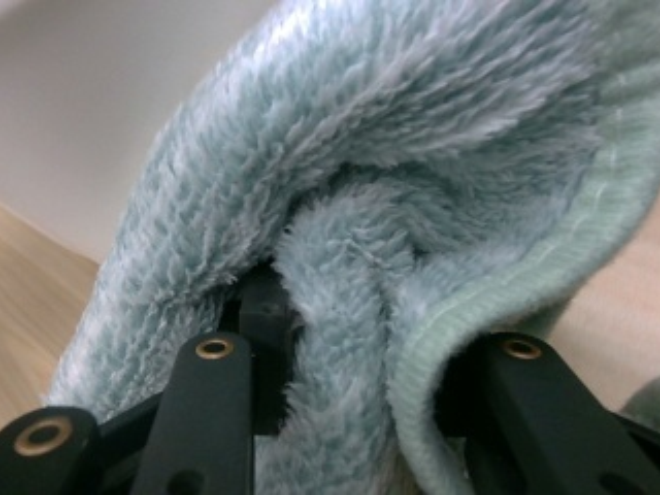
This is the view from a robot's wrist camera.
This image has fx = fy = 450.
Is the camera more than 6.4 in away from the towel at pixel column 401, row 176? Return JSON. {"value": false}
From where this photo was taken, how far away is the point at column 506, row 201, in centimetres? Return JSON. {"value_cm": 7.1}
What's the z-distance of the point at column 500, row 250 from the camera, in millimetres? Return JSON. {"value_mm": 72}
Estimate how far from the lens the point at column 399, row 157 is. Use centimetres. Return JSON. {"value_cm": 7.1}
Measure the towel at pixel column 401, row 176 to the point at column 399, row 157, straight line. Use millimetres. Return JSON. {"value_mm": 5}
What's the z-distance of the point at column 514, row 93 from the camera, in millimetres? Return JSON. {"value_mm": 62}
